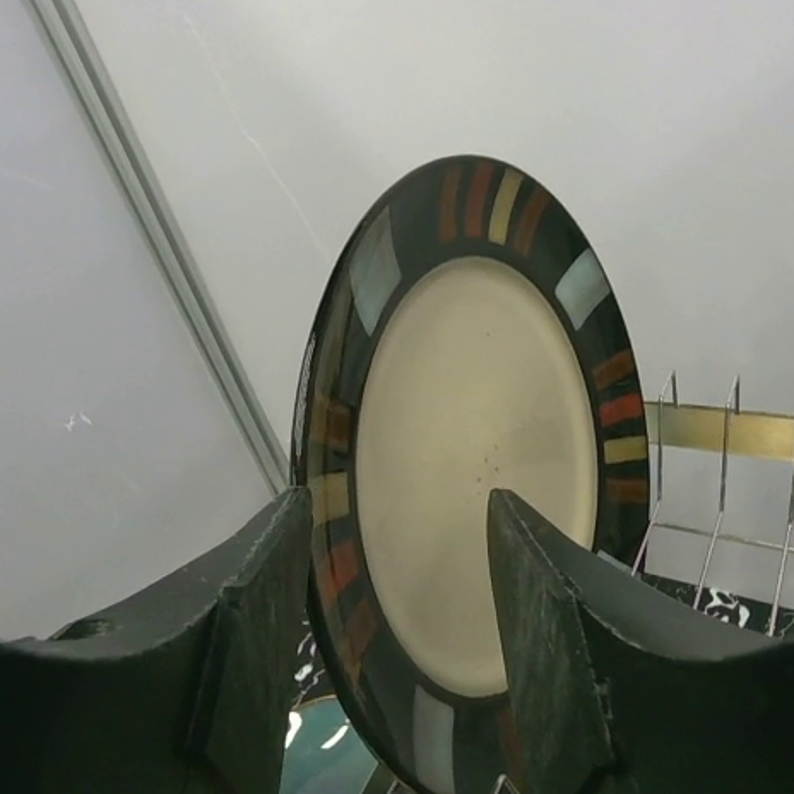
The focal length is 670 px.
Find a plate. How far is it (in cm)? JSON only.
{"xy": [469, 360], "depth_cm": 24.1}
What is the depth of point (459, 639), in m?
0.226
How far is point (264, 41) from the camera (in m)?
0.533
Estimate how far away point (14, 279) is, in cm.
62.9
